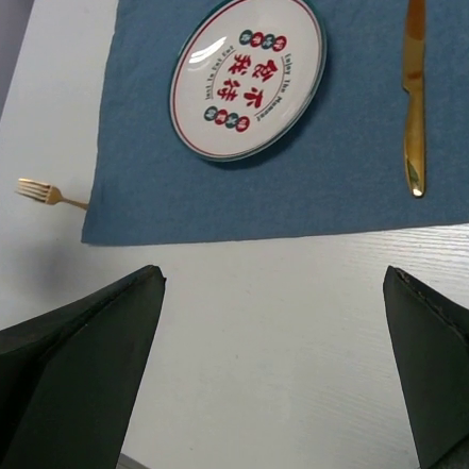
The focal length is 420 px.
Could you tell me how far to the left or right the plate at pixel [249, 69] is from the fingers?
(A) left: 0.042 m (B) right: 0.042 m
-> A
The placemat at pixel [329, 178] — depth?
(A) 0.390 m (B) 0.182 m
-> A
what sideways move puts the gripper in line with the gold knife?
(A) left: 0.117 m (B) right: 0.117 m
-> B
Relative to my gripper, is the placemat on the left or the right?
(A) left (B) right
-> B
Would the hand remain short of the gold knife following a 0.1 m forward move along its axis?
(A) No (B) Yes
-> B
